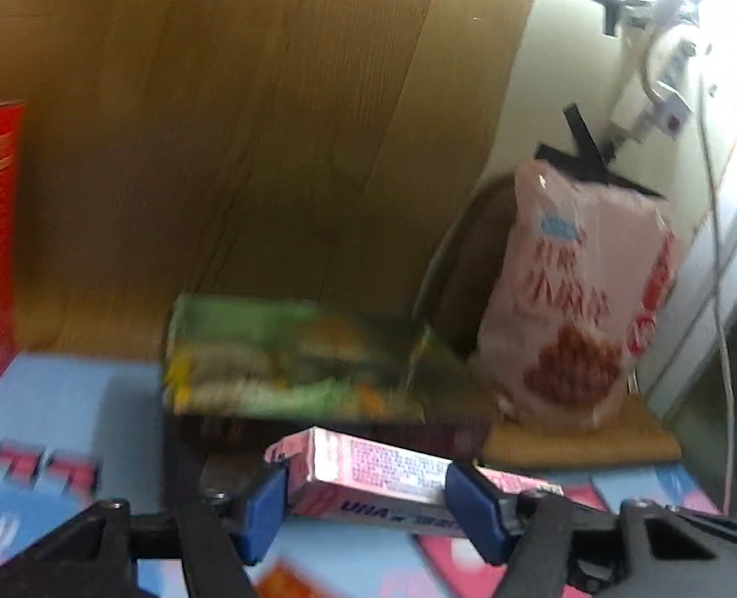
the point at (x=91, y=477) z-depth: 22.7 cm
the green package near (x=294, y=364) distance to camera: 27.2 cm
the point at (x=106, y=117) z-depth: 27.2 cm
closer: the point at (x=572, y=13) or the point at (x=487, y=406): The point at (x=487, y=406)
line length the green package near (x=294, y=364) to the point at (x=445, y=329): 21.0 cm
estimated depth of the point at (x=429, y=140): 34.7 cm
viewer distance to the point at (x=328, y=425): 22.8 cm
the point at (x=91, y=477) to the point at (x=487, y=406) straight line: 24.5 cm
